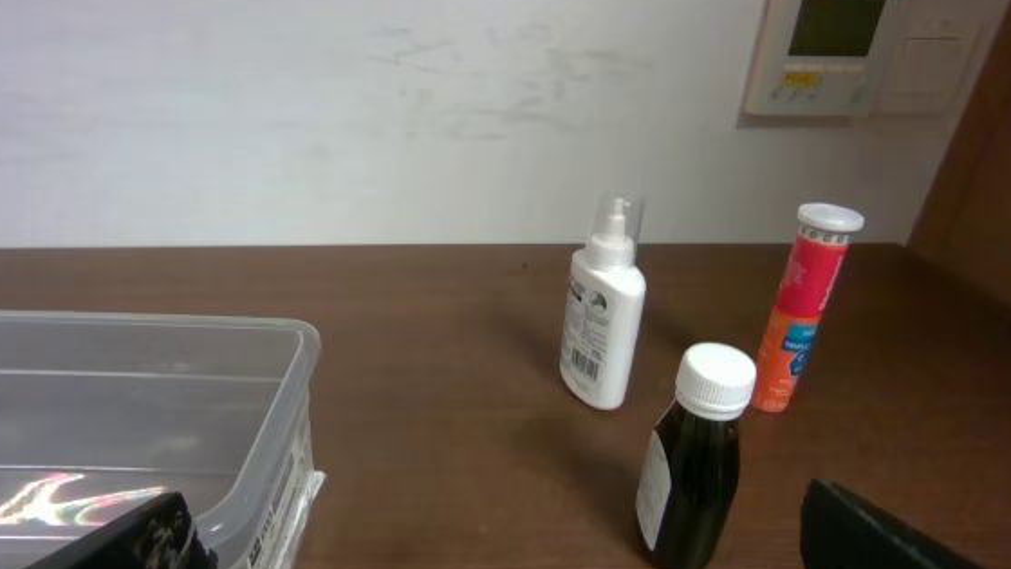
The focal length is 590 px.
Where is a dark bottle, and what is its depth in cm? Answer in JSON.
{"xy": [688, 483], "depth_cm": 25.6}
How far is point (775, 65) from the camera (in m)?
0.570
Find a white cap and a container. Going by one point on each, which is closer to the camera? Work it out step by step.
White cap: at (717, 367), depth ≈ 23.9 cm
Container: at (78, 412), depth ≈ 30.9 cm
Depths: 23.9 < 30.9
Closer: white cap
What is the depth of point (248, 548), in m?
0.199
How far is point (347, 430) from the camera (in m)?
0.365
